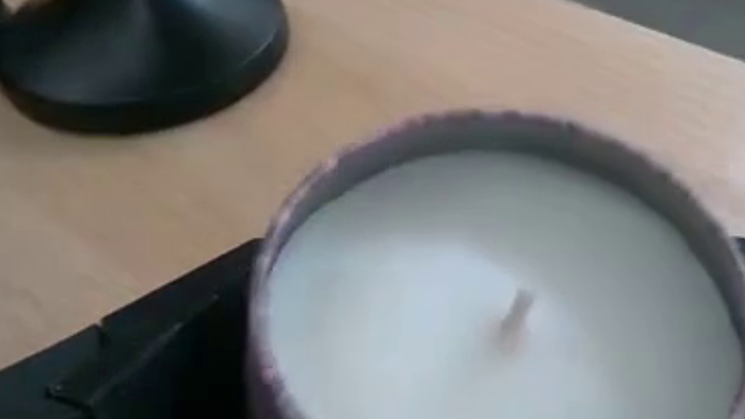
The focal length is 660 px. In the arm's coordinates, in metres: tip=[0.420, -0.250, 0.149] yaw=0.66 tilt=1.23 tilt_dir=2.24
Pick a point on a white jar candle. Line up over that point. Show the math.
White jar candle: at (495, 314)
Spot straight below the gripper: (513, 262)
Offset right in the image: about -0.004 m
Offset up in the image: about -0.022 m
Image right, in the arm's axes = (cos(yaw), sin(yaw)) = (cos(0.66), sin(0.66)) = (0.790, 0.613)
Image up, in the arm's axes = (-sin(yaw), cos(yaw)) = (-0.613, 0.790)
Move = offset right * image right + offset up * image up = -0.004 * (0.790, 0.613) + (-0.022) * (-0.613, 0.790) = (0.010, -0.020) m
New position = tip + move = (0.420, -0.250) + (0.010, -0.020) = (0.430, -0.270) m
Distance to move = sqrt(0.010^2 + (-0.020)^2) = 0.022 m
Lined up before moving (within 0.02 m)? 0.022 >= 0.02, so no
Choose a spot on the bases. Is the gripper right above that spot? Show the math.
Bases: at (143, 39)
Spot straight below the gripper: (513, 262)
Offset right in the image: about -0.079 m
Offset up in the image: about 0.058 m
Image right, in the arm's axes = (cos(yaw), sin(yaw)) = (cos(0.66), sin(0.66)) = (0.790, 0.613)
Image up, in the arm's axes = (-sin(yaw), cos(yaw)) = (-0.613, 0.790)
Move = offset right * image right + offset up * image up = -0.079 * (0.790, 0.613) + 0.058 * (-0.613, 0.790) = (-0.098, -0.003) m
New position = tip + move = (0.420, -0.250) + (-0.098, -0.003) = (0.322, -0.253) m
Distance to move = sqrt((-0.098)^2 + (-0.003)^2) = 0.098 m
Lined up (within 0.02 m)? 0.098 >= 0.02, so no
